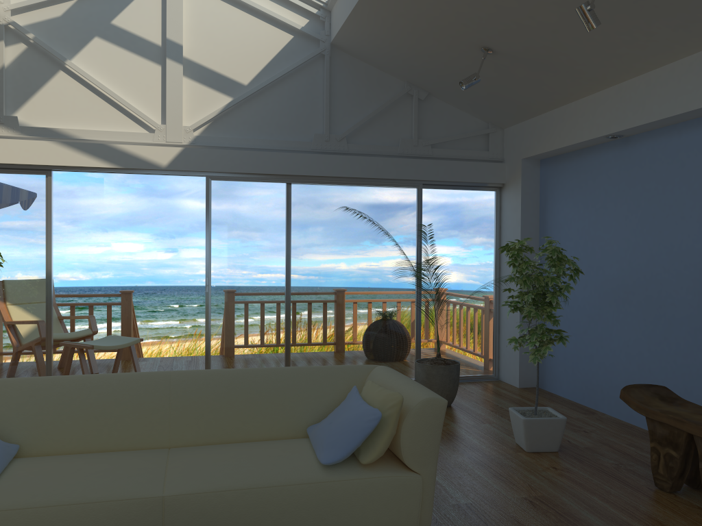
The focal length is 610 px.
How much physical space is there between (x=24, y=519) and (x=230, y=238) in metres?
3.47

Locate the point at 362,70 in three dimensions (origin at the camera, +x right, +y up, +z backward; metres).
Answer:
(0.11, 1.84, -5.82)

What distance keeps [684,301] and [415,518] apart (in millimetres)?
2625

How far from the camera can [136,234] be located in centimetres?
1151

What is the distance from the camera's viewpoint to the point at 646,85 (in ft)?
13.8

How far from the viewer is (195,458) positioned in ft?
9.01

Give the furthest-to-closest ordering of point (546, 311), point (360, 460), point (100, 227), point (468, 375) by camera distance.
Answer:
1. point (100, 227)
2. point (468, 375)
3. point (546, 311)
4. point (360, 460)

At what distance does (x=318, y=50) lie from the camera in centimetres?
565

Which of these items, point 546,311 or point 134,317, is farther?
point 134,317

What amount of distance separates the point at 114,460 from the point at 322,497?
956mm

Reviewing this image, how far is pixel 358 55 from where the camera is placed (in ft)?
18.7

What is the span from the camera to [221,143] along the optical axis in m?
5.45

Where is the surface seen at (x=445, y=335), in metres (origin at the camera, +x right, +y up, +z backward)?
(0.95, -0.73, -6.11)

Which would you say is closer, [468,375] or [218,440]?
[218,440]

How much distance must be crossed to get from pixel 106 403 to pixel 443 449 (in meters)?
2.14

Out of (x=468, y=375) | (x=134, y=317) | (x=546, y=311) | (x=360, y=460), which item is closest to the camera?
(x=360, y=460)

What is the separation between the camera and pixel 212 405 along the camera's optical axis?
121 inches

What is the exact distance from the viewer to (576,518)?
2966 millimetres

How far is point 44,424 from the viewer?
286 cm

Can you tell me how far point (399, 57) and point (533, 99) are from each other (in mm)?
1231

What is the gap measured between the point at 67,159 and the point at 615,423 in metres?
4.88

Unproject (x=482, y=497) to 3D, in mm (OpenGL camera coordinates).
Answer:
(693, -1239, -3208)

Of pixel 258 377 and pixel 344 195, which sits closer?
pixel 258 377
